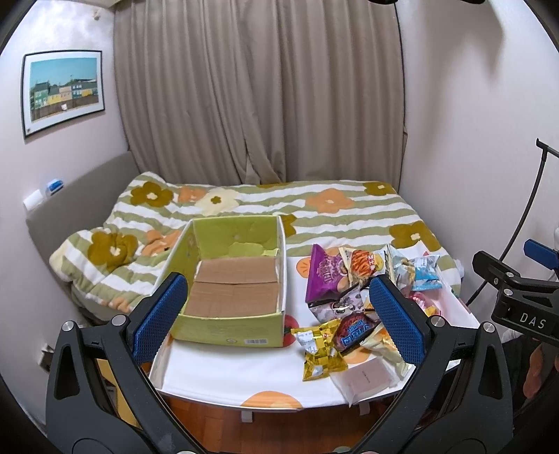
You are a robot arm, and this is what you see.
Prompt: depth from camera for the gold packet at <319, 349>
Response: 0.298 meters

Prompt: Estimate the true distance between the white table at <226, 370> and the empty green cardboard box at <230, 279>.
Response: 0.242 meters

Prompt: Guess how far the empty green cardboard box at <230, 279> is from the lens.
Response: 0.527 meters

Prompt: Which sits closer to the camera, pixel <128, 75> or the white table at <226, 370>, in this frame?
Response: the white table at <226, 370>

Prompt: What's the depth to the purple bag at <323, 275>?
Response: 0.459 meters

Prompt: Could you estimate how far pixel <380, 189> is from the camera?
Response: 1.364 meters

